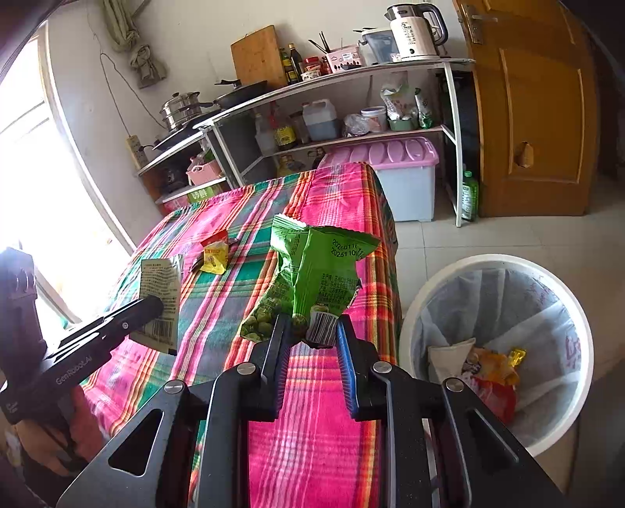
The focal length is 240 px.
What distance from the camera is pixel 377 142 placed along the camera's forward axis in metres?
1.100

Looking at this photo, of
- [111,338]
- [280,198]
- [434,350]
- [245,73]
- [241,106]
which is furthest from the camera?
[245,73]

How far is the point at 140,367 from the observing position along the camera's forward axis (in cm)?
23.0

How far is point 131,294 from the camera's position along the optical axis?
1.212ft

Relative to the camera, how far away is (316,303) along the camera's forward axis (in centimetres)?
11.8

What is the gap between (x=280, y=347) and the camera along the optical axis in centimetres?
9.4

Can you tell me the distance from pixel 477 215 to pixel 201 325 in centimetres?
119.5

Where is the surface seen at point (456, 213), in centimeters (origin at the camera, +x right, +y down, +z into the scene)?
(65.5, -22.3, 92.4)

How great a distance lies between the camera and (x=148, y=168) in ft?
3.748

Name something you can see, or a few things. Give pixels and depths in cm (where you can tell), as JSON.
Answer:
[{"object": "bright green pea snack bag", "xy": [316, 274], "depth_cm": 11.7}, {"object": "pink-lidded storage box", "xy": [399, 171], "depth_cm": 88.4}, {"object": "white lined trash bin", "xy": [503, 343], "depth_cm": 26.0}, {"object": "window", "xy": [27, 176]}]

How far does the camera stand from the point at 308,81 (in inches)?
26.89

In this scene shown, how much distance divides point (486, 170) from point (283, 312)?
1.092 meters

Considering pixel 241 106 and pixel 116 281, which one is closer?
pixel 116 281

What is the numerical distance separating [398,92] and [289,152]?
710 millimetres

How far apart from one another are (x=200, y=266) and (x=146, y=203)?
4.486ft

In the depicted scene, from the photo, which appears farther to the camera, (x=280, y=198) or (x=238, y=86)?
(x=238, y=86)

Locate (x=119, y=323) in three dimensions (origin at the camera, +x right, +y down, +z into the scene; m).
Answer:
(-0.141, 0.044, 0.132)

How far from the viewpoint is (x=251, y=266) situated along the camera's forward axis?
0.310 m
